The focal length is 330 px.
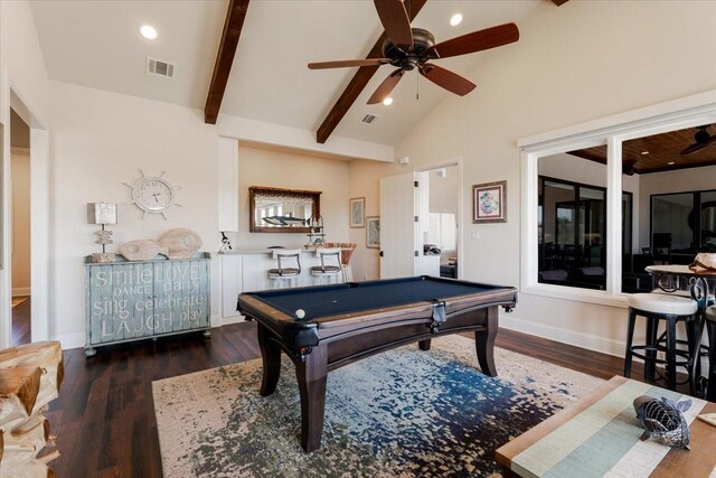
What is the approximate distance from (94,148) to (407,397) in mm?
4584

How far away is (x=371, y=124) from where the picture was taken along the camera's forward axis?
18.9ft

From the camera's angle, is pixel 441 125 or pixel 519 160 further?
pixel 441 125

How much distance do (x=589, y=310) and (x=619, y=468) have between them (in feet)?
9.90

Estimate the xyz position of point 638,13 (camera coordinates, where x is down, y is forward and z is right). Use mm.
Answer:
(-2245, 3309, 2797)

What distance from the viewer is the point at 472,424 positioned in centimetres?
226

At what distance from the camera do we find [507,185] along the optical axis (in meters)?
4.45

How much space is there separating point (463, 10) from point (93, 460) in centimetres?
535

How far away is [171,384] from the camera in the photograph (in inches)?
114

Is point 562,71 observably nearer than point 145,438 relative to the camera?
No

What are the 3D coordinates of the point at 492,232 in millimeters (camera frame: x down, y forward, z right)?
(-94, 4641, 1887)

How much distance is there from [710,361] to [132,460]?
155 inches

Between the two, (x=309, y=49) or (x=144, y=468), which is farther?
(x=309, y=49)

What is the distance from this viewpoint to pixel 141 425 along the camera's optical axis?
7.48 ft

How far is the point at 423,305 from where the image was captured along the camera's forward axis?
7.54 feet

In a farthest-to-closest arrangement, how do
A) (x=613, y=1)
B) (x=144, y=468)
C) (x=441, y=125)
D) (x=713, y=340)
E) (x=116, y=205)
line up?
(x=441, y=125) > (x=116, y=205) > (x=613, y=1) > (x=713, y=340) > (x=144, y=468)

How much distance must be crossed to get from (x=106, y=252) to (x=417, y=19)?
4.76m

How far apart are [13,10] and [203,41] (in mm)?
1550

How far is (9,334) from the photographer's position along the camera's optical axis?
2.58m

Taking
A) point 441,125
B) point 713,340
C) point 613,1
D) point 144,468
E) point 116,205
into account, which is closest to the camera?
point 144,468

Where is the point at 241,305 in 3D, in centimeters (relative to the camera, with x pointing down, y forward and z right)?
(51, 256, -90)

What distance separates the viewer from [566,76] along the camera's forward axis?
3861mm

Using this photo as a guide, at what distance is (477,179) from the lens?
4.81 metres
